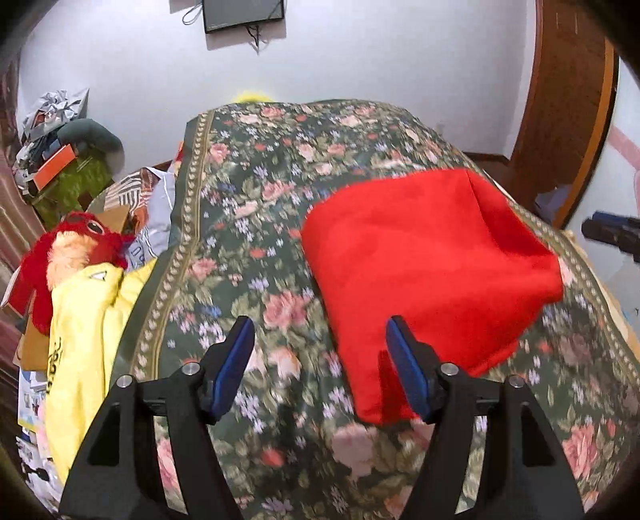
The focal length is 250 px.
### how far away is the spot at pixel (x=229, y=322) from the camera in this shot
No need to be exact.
Somewhere near 26 centimeters.

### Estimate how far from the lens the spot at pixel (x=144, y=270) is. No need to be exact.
33 centimeters.

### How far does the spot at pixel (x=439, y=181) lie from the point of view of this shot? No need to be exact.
About 25 centimeters.

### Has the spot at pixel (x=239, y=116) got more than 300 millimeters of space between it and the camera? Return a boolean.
true

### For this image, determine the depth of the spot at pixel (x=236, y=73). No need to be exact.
95 centimeters.

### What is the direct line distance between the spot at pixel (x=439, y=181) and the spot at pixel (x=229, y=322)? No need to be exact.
29 centimeters

